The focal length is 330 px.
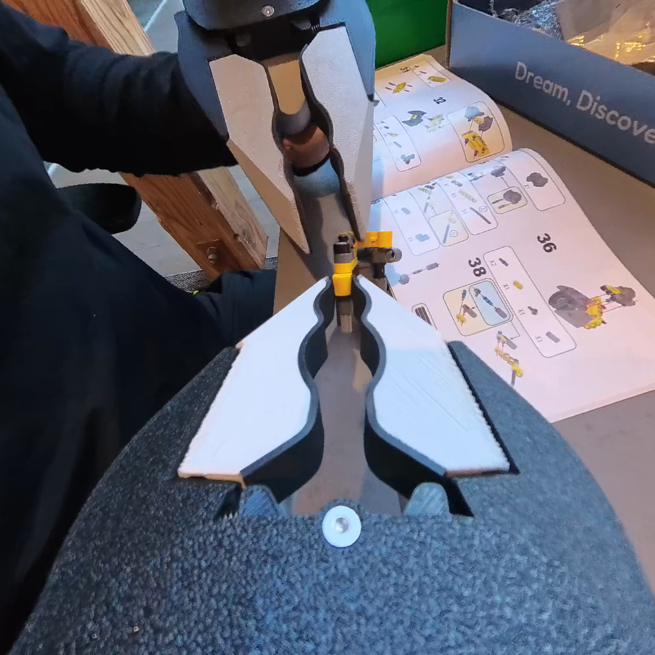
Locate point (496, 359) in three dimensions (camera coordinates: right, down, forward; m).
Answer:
(0.092, 0.017, 0.174)

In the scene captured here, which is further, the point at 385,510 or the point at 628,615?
the point at 385,510

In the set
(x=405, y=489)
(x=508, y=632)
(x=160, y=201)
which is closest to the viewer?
(x=508, y=632)

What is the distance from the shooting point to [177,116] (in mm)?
277

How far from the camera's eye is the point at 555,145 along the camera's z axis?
23.3 cm

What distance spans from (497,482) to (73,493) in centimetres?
21.2

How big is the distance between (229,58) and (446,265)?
15.6cm

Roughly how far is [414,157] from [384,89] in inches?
4.87

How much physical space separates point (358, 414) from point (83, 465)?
150 millimetres

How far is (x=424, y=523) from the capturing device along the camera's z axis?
5.3 cm

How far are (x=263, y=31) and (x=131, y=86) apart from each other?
0.189 m

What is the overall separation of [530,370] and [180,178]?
884 mm

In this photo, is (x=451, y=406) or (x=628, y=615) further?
(x=451, y=406)

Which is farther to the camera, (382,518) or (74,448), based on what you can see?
(74,448)

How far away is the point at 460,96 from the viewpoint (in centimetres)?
25.7

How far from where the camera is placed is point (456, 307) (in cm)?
19.1

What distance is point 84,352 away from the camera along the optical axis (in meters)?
0.206

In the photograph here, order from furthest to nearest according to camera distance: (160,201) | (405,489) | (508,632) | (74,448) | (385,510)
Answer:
(160,201) → (74,448) → (385,510) → (405,489) → (508,632)

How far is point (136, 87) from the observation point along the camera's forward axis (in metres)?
0.277

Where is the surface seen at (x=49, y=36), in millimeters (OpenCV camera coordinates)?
(-235, -249, 286)

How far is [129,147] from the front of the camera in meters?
0.311

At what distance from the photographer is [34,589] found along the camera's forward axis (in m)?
0.175

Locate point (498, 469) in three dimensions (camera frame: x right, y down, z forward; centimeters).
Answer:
(3.4, 2.7, 6.4)
